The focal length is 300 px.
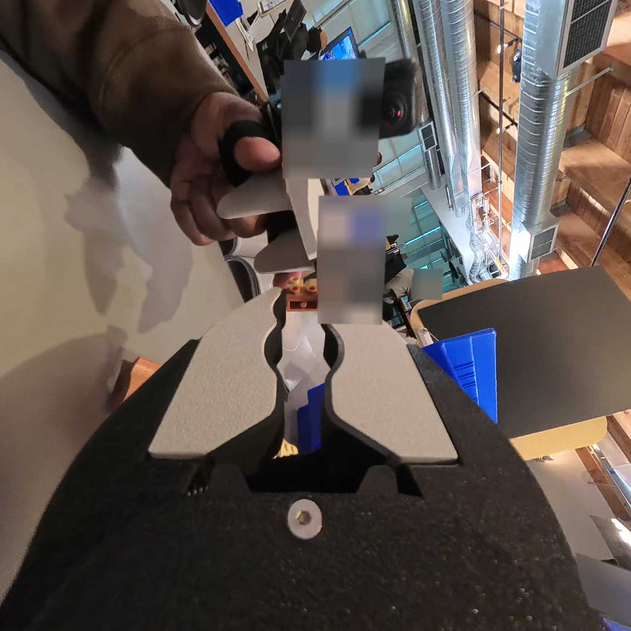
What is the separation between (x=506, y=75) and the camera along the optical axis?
4.098m

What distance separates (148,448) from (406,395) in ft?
0.203

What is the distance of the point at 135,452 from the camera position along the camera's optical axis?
6.2cm

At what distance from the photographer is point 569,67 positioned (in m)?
2.305

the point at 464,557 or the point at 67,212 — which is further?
the point at 67,212

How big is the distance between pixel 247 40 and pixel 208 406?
8.212 ft

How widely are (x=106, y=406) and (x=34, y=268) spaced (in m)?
0.087

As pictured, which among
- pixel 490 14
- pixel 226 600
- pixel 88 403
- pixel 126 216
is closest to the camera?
pixel 226 600

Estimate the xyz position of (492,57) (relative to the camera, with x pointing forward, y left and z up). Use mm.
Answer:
(4485, -2578, 3796)

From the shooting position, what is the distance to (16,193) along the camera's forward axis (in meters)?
0.166

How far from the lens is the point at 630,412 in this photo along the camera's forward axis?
16.024 feet

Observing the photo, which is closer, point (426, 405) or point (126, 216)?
point (426, 405)

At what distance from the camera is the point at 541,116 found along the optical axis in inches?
109.96

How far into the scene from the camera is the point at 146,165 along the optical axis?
0.773 ft

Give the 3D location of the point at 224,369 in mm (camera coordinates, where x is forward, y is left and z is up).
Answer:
(83, 26, -15)

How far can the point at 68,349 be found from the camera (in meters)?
0.159

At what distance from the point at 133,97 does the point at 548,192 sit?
4.520 m

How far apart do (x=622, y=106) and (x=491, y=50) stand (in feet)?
7.737

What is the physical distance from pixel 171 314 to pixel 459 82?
6.007 metres

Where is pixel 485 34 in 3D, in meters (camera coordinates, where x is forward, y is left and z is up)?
(4.442, -2.454, 4.097)

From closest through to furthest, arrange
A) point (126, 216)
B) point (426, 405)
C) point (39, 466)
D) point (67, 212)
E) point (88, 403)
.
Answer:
point (426, 405), point (39, 466), point (88, 403), point (67, 212), point (126, 216)

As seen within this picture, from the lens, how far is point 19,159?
6.91 inches

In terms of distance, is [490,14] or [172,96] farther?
[490,14]
